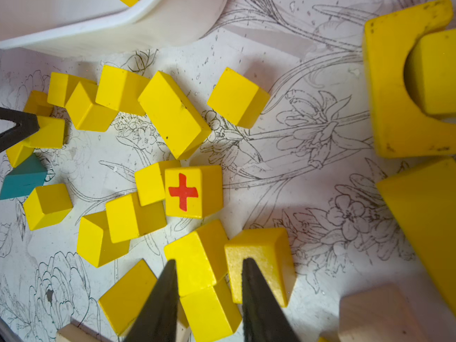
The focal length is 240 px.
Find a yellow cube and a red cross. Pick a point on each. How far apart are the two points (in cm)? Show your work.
Yellow cube: at (183, 129), depth ≈ 16.8 cm
Red cross: at (183, 192), depth ≈ 14.8 cm
Offset in the image plane ≈ 3.7 cm
Depth offset = 16.8 − 14.8 = 2.0 cm
Total distance = √(offset in the image plane² + depth offset²) = √(3.7² + 2.0²) = 4.2 cm
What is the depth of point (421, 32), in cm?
9.6
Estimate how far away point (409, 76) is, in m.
0.103
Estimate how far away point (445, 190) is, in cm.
10.1
